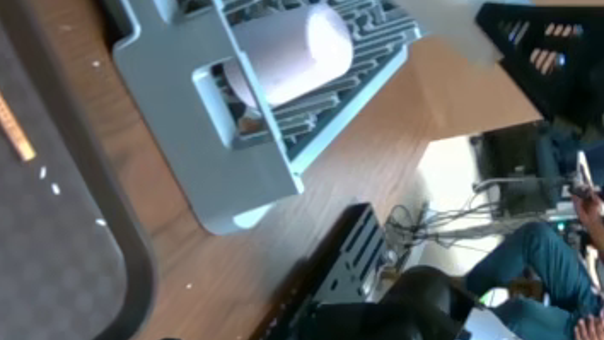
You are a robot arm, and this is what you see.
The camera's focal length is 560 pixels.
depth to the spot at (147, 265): 394 mm
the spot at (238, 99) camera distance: 411 mm
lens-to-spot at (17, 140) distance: 341 mm
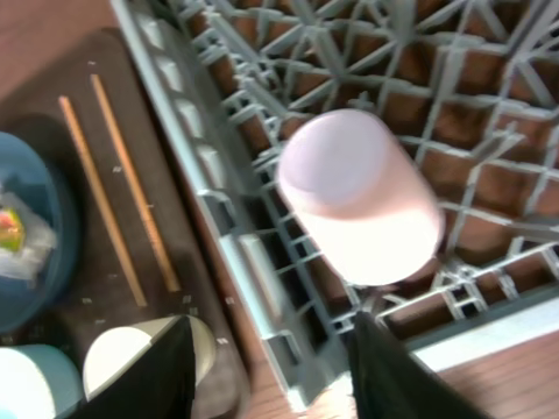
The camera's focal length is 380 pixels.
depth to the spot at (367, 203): 171 mm
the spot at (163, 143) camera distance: 356 mm
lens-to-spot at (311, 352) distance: 250 mm
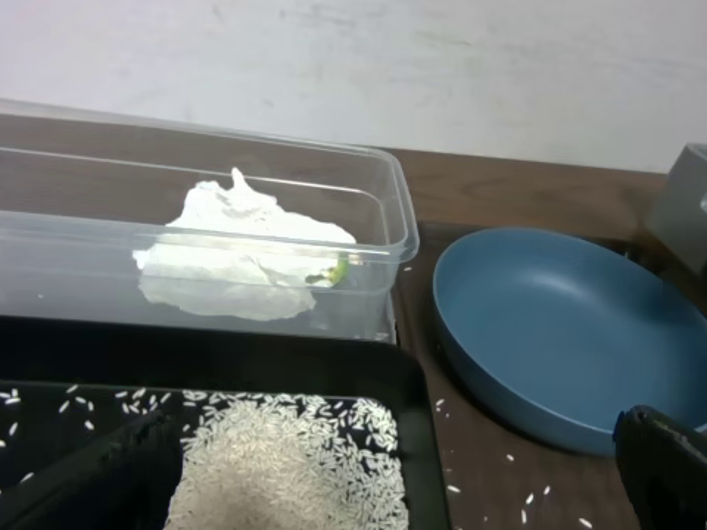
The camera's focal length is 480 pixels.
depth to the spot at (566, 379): 321 mm
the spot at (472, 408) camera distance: 294 mm
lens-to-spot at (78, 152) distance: 342 mm
